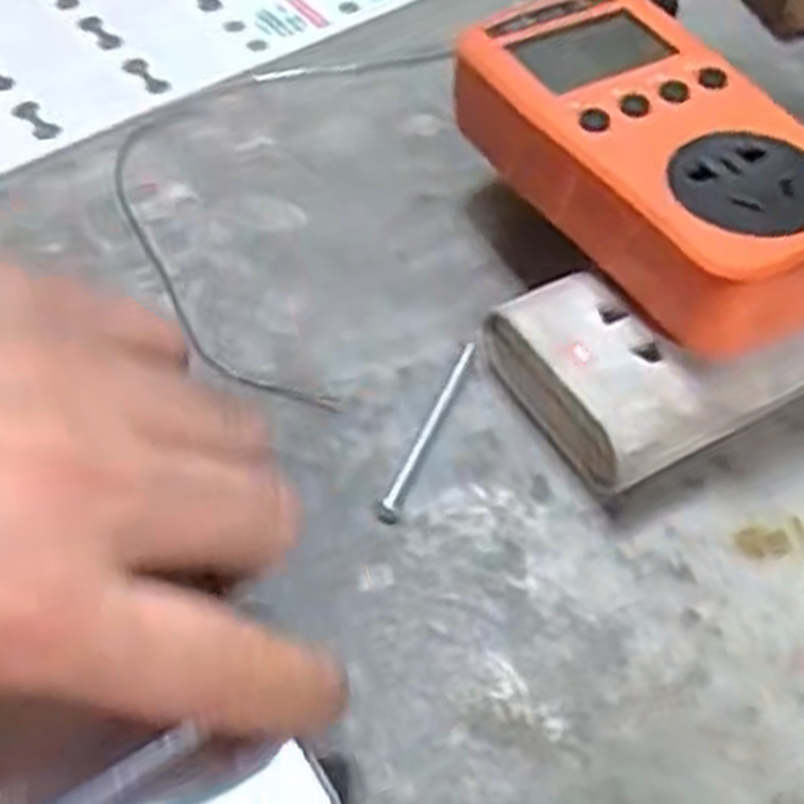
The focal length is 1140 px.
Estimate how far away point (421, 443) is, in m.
0.310
